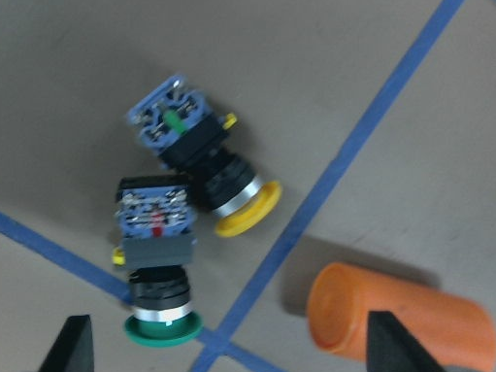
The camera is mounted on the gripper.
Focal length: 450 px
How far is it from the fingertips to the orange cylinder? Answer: 13.4 cm
